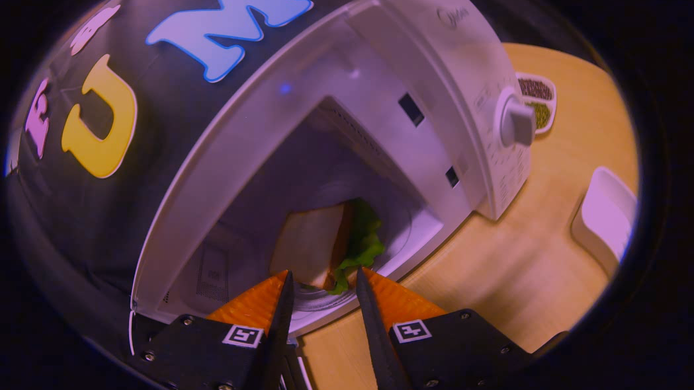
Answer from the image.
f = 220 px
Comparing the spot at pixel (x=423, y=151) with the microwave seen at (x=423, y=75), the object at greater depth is the spot at pixel (x=423, y=151).
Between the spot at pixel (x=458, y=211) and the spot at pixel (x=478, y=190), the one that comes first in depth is the spot at pixel (x=478, y=190).
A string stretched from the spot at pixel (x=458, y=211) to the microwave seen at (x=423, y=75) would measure 0.152 meters.
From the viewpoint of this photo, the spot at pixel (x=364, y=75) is 0.083 meters away.
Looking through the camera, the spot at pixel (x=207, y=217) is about 0.096 meters away.
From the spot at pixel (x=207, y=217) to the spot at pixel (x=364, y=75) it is 0.114 meters.
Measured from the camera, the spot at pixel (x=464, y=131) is 0.101 meters away.
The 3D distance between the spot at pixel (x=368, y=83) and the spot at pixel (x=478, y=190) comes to 0.132 meters.
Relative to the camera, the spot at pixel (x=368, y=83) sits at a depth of 0.086 meters.
